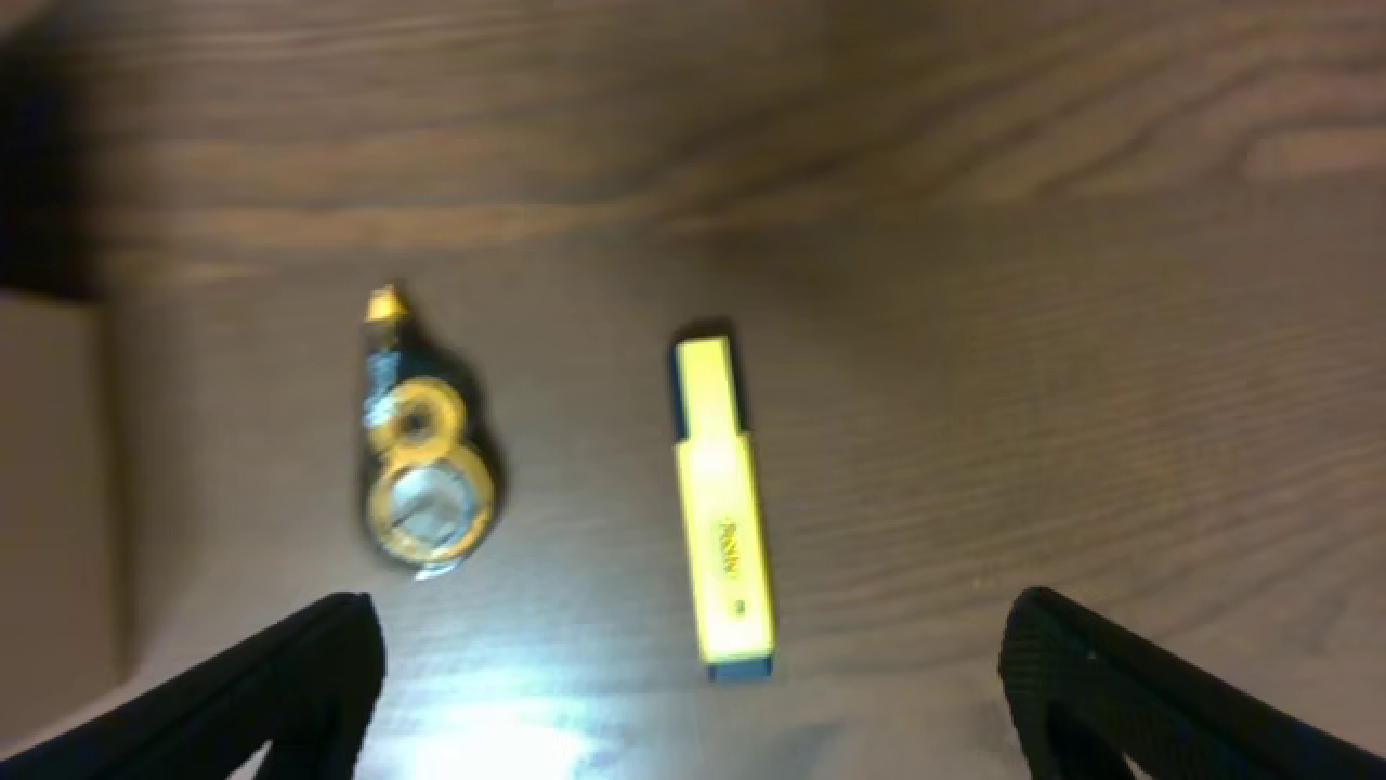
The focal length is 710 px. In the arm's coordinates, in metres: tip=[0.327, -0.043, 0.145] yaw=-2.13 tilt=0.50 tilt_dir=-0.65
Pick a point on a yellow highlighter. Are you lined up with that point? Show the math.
Yellow highlighter: at (728, 573)
Where the gripper would land: (667, 516)
Offset right in the image: about 0.021 m
Offset up in the image: about -0.017 m
Image right, in the arm's axes = (cos(yaw), sin(yaw)) = (cos(-2.13), sin(-2.13)) = (-0.531, -0.848)
Image up, in the arm's axes = (-sin(yaw), cos(yaw)) = (0.848, -0.531)
Move = offset right * image right + offset up * image up = 0.021 * (-0.531, -0.848) + (-0.017) * (0.848, -0.531) = (-0.026, -0.009) m
New position = tip + move = (0.327, -0.043) + (-0.026, -0.009) = (0.301, -0.052) m
Distance to move = sqrt((-0.026)^2 + (-0.009)^2) = 0.028 m
Lined up (within 0.02 m)? 0.028 >= 0.02, so no
